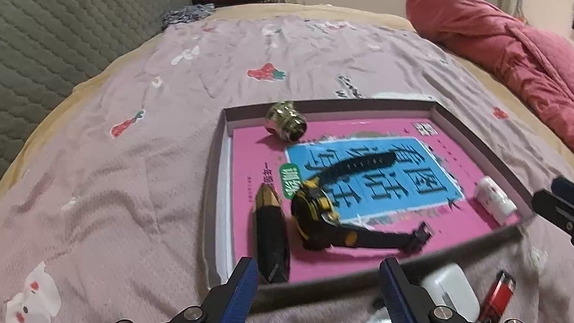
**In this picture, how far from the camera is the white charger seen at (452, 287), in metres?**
About 0.162m.

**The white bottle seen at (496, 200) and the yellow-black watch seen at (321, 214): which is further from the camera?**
The farther one is the white bottle.

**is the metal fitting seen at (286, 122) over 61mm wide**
No

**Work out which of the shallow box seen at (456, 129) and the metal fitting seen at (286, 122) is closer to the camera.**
The metal fitting is closer.

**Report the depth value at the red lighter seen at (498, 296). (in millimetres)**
Estimated at 168mm.

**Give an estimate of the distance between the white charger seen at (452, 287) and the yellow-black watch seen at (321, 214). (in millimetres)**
Best guess: 111mm.

